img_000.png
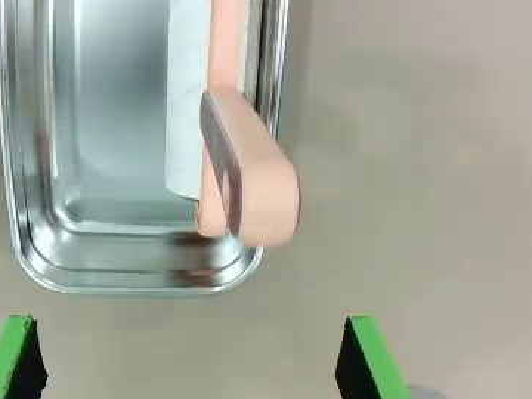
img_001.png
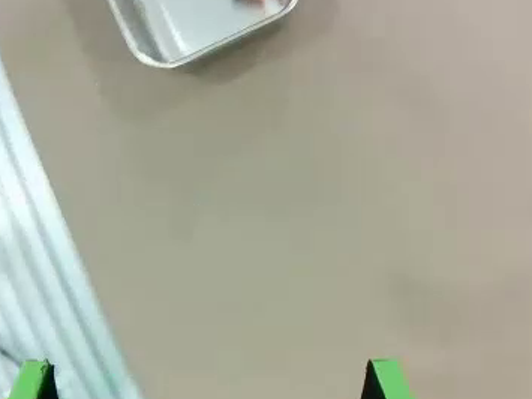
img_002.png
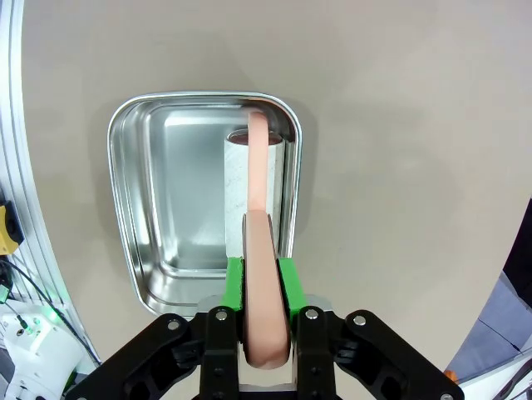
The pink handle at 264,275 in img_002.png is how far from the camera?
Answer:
approximately 12.7 cm
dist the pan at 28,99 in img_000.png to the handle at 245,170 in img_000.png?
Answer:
approximately 16.8 cm
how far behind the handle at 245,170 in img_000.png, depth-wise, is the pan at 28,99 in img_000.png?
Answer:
approximately 11.5 cm
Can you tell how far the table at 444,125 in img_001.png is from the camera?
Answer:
approximately 40.7 cm
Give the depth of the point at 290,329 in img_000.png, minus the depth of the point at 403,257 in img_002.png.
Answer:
5.2 cm
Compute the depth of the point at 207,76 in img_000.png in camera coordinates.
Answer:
approximately 22.5 cm
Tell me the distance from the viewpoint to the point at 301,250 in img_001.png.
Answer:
approximately 41.4 cm
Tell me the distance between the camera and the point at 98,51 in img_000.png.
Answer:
approximately 26.8 cm
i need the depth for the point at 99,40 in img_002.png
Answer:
approximately 19.2 cm
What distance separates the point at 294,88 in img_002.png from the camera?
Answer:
approximately 22.5 cm
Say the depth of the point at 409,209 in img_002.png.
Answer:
approximately 28.1 cm
